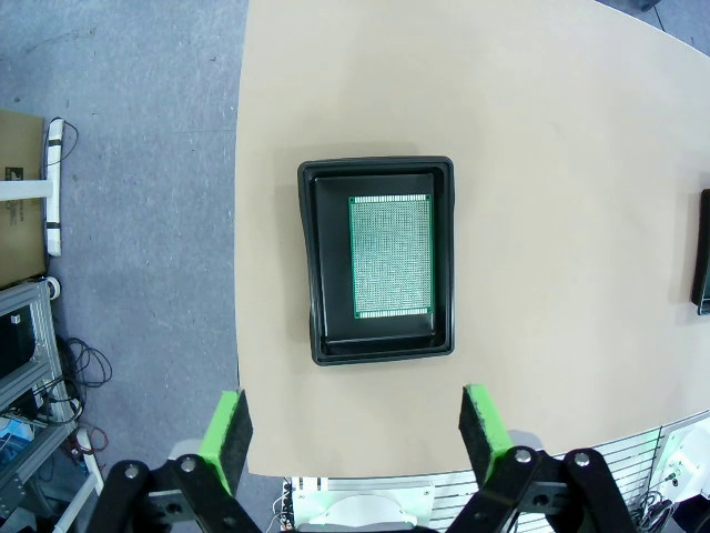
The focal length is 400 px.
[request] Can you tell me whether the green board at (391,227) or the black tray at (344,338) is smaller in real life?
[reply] the green board
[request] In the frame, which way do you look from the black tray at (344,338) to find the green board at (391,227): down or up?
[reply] up
